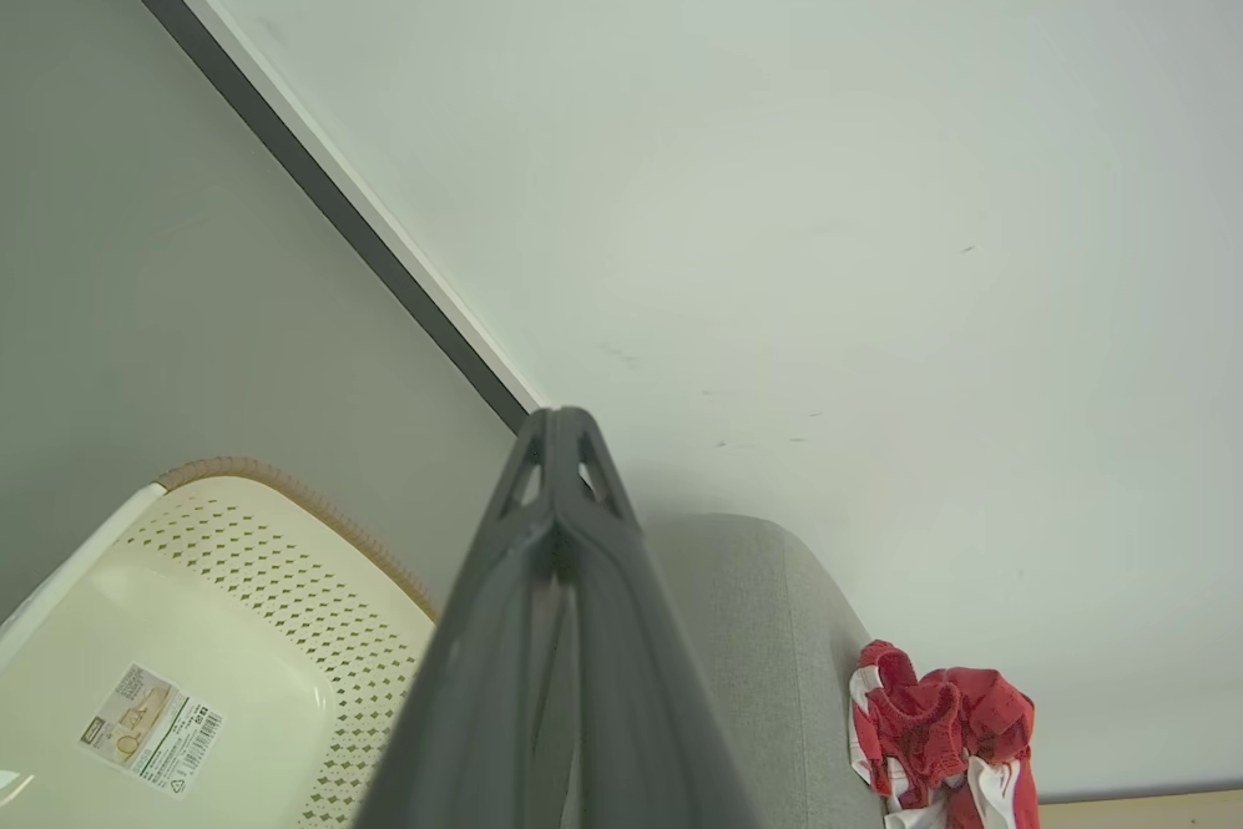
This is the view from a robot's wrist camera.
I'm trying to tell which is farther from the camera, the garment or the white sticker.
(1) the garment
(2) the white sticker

1

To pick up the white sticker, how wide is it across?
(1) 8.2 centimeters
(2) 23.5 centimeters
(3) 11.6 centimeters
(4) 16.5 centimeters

1

